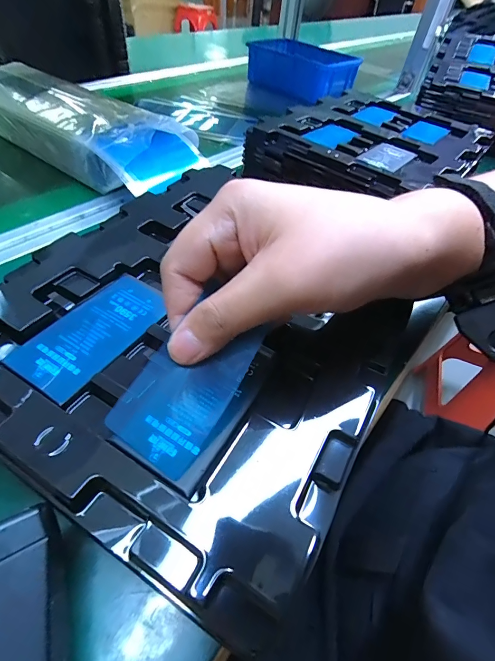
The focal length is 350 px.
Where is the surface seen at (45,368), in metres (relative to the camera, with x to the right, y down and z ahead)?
(-0.099, 0.019, 0.170)

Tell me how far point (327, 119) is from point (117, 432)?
447 mm

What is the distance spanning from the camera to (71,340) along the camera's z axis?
7.21 inches

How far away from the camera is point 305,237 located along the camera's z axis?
0.438ft

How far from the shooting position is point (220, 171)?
324mm

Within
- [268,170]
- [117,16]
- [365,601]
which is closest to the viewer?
[365,601]

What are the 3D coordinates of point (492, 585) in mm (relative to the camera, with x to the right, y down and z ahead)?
(108, 112, 152)

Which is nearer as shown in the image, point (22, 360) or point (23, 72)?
point (22, 360)

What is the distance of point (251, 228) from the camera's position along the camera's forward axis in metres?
0.140

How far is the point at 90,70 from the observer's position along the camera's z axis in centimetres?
62.3

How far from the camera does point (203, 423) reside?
16.0 cm

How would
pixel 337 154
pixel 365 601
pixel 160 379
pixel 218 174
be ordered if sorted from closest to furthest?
pixel 160 379 < pixel 365 601 < pixel 218 174 < pixel 337 154

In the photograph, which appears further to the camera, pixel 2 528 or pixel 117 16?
pixel 117 16

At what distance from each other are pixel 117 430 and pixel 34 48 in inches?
26.66

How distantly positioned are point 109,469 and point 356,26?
6.442ft

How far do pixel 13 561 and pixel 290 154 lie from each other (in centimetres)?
39.6

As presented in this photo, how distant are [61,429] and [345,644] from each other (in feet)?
0.876

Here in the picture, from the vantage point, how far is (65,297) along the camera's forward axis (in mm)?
202

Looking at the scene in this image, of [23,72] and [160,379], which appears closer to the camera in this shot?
[160,379]

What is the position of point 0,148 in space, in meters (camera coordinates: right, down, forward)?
(-0.316, -0.233, 0.443)

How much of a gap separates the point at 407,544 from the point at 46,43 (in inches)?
31.94

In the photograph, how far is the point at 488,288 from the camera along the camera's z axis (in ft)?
0.603

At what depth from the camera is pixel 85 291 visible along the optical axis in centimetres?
20.7
